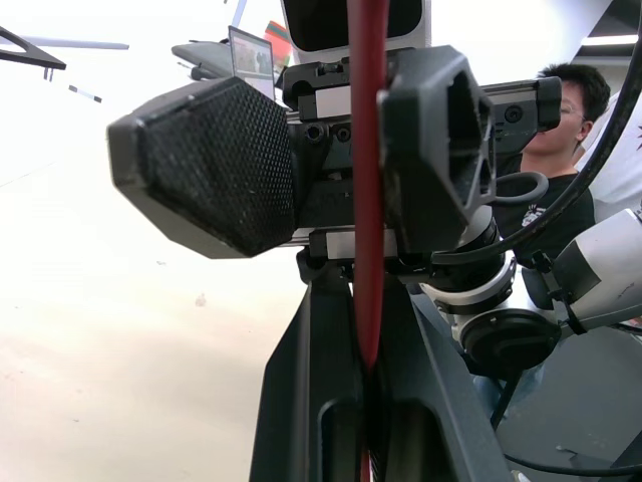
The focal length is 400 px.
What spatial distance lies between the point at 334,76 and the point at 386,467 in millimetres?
108

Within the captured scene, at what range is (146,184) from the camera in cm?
6.2

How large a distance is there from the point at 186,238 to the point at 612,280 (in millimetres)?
294

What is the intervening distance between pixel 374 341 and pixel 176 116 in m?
0.049

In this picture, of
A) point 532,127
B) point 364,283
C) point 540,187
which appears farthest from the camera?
point 540,187

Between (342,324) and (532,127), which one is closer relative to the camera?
(342,324)

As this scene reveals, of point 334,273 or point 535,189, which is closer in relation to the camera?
point 334,273

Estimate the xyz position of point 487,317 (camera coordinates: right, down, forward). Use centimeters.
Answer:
(10.9, 5.0, 25.6)

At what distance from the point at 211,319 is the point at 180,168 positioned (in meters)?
0.252

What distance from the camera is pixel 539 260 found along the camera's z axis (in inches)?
11.05

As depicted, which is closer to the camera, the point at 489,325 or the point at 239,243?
the point at 239,243

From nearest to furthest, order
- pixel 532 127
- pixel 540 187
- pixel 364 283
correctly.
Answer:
pixel 364 283, pixel 532 127, pixel 540 187

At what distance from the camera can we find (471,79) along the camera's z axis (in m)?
0.065

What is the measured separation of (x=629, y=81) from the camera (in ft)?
0.385

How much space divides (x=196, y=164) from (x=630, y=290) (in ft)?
0.990

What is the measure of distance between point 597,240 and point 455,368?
275 millimetres

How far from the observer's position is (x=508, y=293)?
0.253 m

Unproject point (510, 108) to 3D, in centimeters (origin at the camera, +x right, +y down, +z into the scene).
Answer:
(6.2, -4.3, 12.8)

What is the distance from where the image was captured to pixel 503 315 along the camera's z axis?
0.254m

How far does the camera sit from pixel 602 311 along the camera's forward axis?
0.881 feet

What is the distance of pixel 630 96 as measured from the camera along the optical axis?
0.117 metres

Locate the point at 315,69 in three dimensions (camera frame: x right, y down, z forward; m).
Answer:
(-0.002, -0.056, 0.127)

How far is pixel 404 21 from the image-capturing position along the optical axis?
121mm
